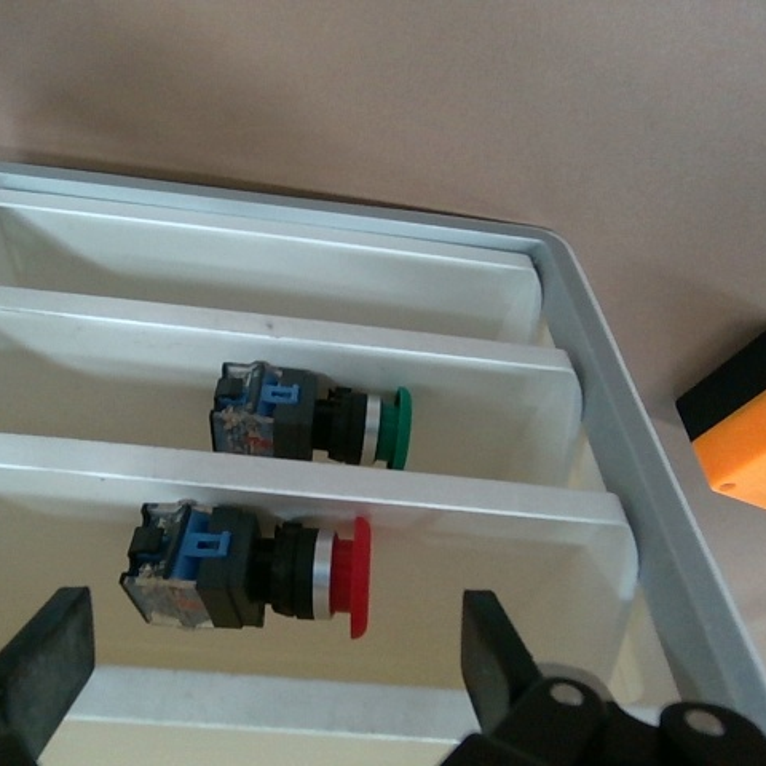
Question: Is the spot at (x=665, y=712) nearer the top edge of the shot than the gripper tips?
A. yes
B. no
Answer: B.

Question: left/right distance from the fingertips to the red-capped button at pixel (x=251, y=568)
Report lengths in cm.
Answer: Left: 1.1 cm.

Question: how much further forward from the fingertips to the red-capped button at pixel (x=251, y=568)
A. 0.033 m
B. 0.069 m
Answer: A.

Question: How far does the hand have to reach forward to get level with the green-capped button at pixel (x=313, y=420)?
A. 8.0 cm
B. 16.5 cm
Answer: A.

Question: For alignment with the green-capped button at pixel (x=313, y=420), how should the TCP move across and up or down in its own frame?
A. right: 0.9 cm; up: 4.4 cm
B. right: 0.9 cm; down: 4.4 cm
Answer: A.

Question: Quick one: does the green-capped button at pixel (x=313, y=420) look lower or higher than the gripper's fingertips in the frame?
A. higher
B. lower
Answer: A.

